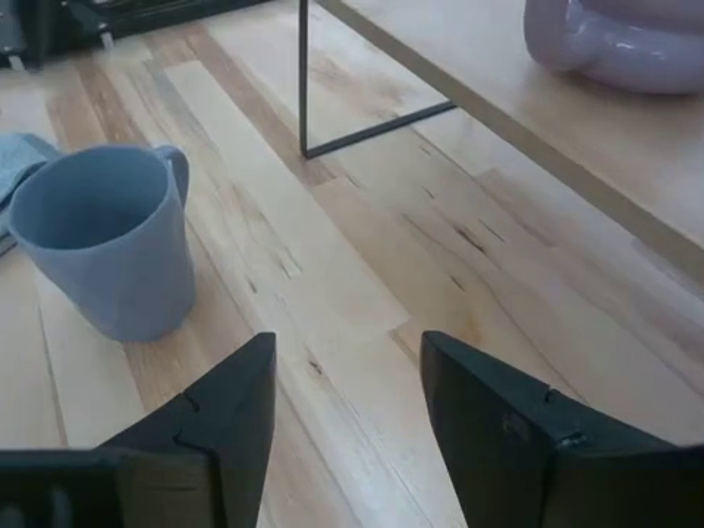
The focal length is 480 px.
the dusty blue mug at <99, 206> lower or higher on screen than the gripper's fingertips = higher
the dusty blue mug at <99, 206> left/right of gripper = left
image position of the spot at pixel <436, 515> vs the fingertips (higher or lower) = lower
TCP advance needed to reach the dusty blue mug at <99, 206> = 20 cm
